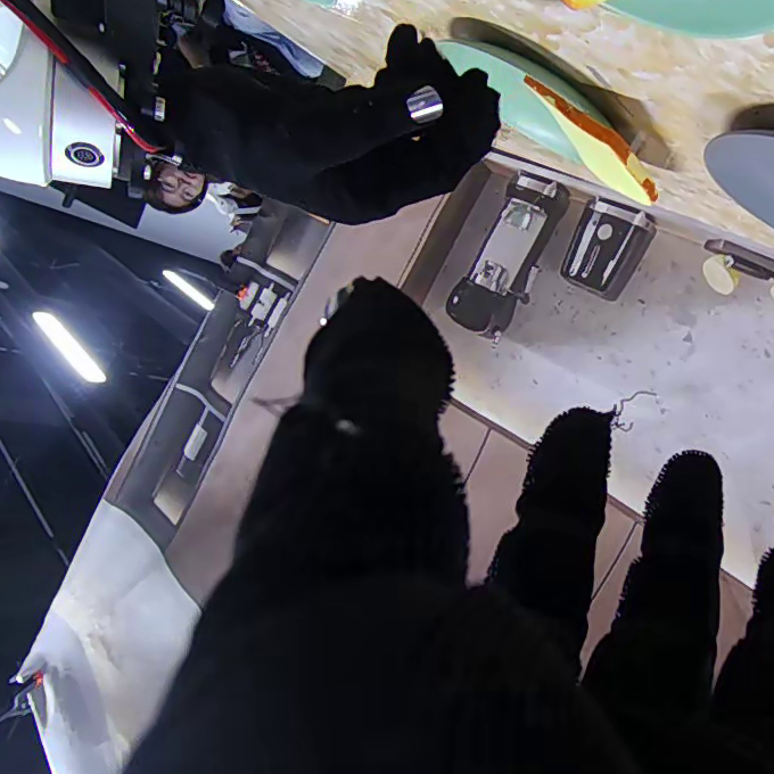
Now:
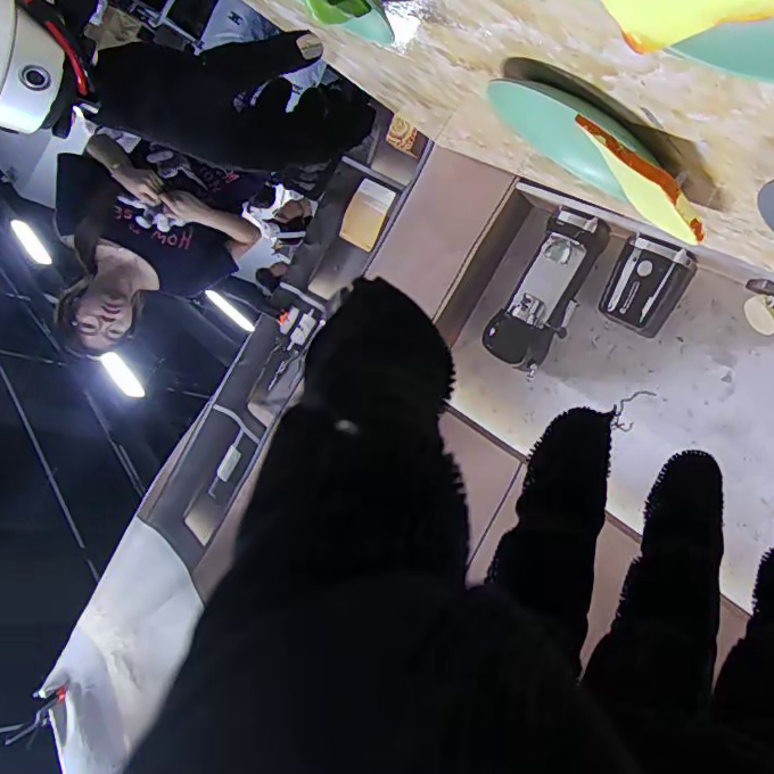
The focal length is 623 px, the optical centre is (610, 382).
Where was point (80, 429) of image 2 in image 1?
[40, 417]
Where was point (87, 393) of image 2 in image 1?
[44, 380]
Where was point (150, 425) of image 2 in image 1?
[113, 410]
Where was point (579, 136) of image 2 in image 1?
[530, 97]
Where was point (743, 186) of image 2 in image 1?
[692, 144]
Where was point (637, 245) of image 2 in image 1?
[597, 208]
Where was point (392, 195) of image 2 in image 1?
hidden
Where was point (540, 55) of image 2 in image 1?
[484, 14]
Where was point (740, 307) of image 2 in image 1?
[699, 268]
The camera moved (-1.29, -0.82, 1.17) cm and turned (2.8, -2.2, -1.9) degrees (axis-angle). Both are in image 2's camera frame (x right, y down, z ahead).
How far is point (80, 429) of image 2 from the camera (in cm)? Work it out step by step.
Match in image 1: (40, 417)
Lens distortion: too large to triangulate
Depth ≈ 346.8 cm
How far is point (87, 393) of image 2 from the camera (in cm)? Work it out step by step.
Match in image 1: (44, 380)
Lens distortion: too large to triangulate
Depth ≈ 370.8 cm
